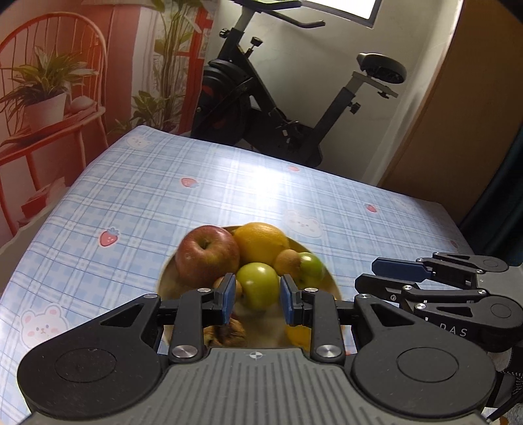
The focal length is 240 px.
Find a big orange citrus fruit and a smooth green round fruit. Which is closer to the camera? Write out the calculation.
Big orange citrus fruit: at (259, 242), depth ≈ 24.1 cm
Smooth green round fruit: at (258, 282), depth ≈ 21.0 cm
Depths: 21.0 < 24.1
Closer: smooth green round fruit
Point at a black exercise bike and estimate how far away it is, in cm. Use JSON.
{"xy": [260, 90], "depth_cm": 94.5}
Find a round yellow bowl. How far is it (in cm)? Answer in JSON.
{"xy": [330, 282], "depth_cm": 25.8}
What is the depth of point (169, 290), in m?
0.211
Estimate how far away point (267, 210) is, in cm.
35.8
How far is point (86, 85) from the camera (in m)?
0.475
